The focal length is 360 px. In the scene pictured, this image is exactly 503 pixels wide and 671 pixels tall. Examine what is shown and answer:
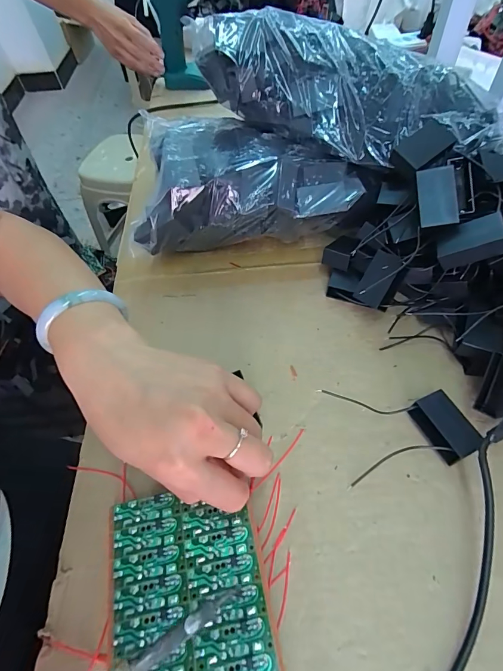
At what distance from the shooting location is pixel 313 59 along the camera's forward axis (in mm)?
324

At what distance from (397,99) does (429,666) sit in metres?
0.427

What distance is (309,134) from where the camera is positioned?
0.336 m

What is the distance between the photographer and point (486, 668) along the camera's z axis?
21.7 cm

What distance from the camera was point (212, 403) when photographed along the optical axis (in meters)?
0.213

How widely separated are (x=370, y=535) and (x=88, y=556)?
192 millimetres

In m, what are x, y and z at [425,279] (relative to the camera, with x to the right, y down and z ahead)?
(0.160, -0.054, 0.323)

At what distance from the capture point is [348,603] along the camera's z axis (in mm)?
235

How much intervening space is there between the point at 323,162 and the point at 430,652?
37.4 cm

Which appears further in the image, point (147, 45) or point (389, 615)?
point (147, 45)

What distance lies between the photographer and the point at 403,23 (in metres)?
0.721

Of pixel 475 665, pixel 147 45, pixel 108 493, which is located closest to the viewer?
pixel 475 665

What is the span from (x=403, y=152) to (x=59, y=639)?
16.60 inches

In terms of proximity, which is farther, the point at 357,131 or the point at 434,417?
the point at 357,131

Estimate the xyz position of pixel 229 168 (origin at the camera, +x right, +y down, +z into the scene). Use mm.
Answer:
(-20, -157, 325)

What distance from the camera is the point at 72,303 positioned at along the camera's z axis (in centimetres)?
25.8

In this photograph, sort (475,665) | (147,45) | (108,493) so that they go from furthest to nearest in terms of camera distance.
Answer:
(147,45), (108,493), (475,665)

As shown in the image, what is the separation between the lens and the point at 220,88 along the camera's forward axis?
1.155 ft

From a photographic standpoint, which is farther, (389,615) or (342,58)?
(342,58)

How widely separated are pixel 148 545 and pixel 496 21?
0.926m

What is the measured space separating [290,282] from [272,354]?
0.090 m

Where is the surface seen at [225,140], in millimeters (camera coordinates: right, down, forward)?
(-26, -202, 358)

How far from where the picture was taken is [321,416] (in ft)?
0.980
